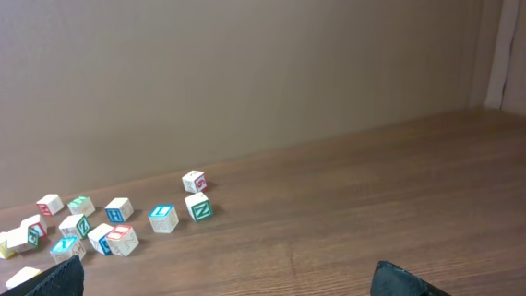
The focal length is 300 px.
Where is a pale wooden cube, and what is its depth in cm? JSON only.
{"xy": [123, 240], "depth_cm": 41.1}
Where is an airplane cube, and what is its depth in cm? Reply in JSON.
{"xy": [118, 208], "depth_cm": 48.8}
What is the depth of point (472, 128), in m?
0.535
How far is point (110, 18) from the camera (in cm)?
52.8
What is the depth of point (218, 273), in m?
0.350
